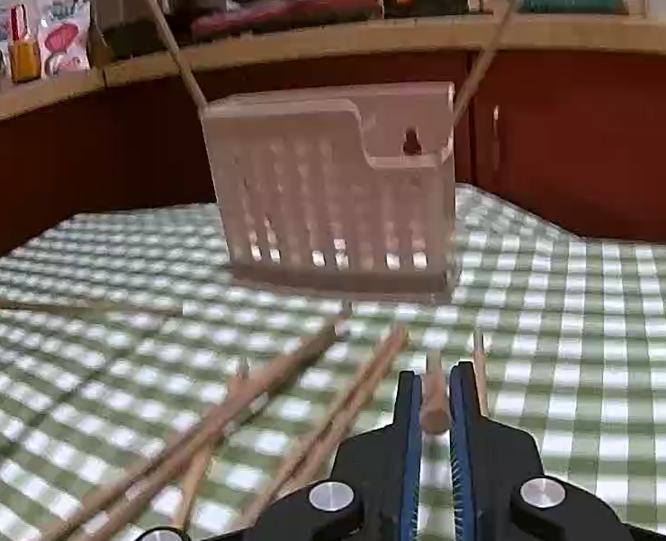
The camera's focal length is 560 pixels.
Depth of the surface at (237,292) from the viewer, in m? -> 0.451 m
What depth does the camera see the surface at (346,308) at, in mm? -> 400 mm
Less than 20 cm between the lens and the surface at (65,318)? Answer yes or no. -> No
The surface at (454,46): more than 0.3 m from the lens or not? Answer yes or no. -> Yes
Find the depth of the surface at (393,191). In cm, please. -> 36.3 cm
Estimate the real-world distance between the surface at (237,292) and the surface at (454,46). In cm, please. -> 43.5 cm
